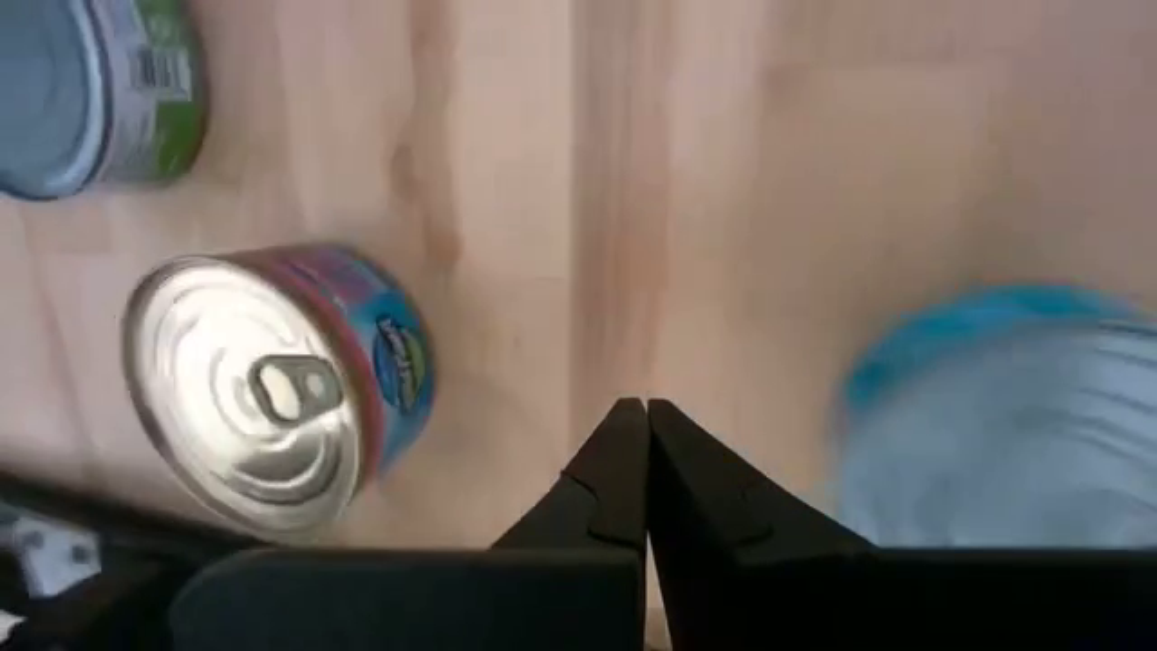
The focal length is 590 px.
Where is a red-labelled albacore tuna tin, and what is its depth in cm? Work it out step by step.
Location: (279, 369)
Endpoints: (171, 261), (375, 471)
Size in pixels = √((375 − 171)² + (471 − 261)²) = 293 px
Actual size ≈ 8.5 cm
Depth = focal length × actual size ÷ size in pixels = 590 × 8.5 ÷ 293 = 17.1 cm
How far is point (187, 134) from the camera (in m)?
0.192
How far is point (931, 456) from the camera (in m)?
0.127
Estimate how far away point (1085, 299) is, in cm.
13.8
